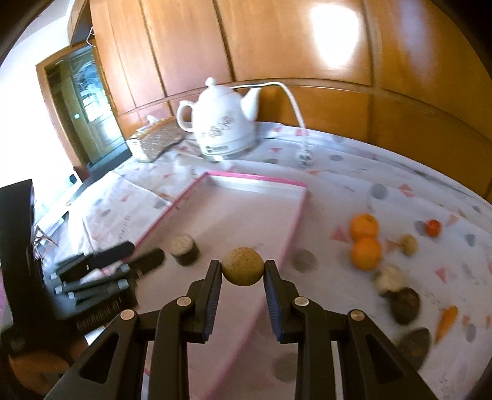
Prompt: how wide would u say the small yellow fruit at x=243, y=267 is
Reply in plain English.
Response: Maybe 2.5 cm.

